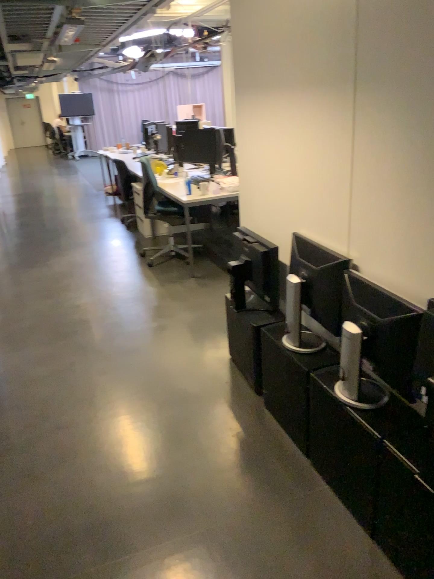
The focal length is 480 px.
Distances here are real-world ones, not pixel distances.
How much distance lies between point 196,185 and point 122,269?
43.9 inches

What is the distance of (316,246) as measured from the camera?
2230 millimetres

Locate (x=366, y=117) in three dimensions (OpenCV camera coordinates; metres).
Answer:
(0.53, -0.59, 1.71)

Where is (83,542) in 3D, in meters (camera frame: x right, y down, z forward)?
(-0.50, 0.99, 1.84)

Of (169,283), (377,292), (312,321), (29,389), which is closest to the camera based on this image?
(377,292)

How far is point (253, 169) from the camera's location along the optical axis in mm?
2703

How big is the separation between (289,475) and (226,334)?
1323 millimetres

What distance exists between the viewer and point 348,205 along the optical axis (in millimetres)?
1923

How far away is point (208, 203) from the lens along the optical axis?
173 inches

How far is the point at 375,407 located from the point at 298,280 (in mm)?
624

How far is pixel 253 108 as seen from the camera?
2.55 metres

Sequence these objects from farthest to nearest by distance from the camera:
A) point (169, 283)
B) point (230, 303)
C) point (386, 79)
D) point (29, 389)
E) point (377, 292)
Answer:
point (169, 283) > point (29, 389) > point (230, 303) > point (377, 292) > point (386, 79)

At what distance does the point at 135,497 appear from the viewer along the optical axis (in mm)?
2033

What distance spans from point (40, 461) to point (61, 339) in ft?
4.25

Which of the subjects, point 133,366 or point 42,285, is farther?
point 42,285

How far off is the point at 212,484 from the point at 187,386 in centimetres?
79

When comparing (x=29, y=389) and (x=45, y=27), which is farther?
(x=45, y=27)

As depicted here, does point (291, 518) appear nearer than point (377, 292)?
No

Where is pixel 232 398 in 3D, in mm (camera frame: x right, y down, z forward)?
(93, 637, 2668)

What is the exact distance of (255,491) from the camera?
203 centimetres

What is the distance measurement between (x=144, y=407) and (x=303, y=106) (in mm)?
1727

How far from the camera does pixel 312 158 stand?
212 cm

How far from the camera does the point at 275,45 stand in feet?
7.32
